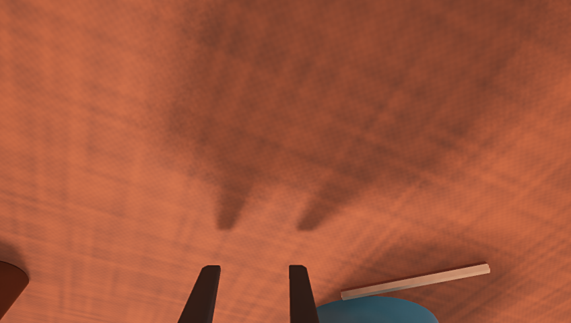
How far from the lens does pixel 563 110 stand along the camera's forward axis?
0.287 ft

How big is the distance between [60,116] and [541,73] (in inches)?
5.32

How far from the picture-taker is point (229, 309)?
0.150 metres

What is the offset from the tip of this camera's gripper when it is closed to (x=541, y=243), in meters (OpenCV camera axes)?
(0.113, -0.006, 0.011)

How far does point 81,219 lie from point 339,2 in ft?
0.380

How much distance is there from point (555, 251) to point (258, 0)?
0.147m

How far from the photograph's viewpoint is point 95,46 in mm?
78

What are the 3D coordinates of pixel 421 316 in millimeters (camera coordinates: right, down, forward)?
(63, 72, 140)

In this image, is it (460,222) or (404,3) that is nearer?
(404,3)

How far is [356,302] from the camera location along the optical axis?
0.141 m

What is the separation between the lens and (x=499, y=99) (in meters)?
0.086

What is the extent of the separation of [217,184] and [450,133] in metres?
0.076

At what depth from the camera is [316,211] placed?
0.365ft

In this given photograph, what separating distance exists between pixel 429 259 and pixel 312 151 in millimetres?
74

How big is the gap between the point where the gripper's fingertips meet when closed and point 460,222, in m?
0.078

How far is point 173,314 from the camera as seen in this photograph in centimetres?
15.3

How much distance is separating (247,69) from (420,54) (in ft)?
0.149

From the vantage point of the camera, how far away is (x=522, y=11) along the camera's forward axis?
73 millimetres

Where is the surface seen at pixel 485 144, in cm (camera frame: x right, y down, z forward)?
(6.2, -0.5, 9.4)

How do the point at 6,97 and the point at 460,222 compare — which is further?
the point at 460,222

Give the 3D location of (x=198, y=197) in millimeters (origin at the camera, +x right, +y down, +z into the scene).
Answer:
(-31, 13, 108)

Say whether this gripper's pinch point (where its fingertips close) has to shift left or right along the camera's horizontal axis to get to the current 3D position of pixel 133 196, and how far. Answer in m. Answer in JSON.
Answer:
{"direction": "left", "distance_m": 0.043}

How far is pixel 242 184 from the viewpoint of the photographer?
0.104m
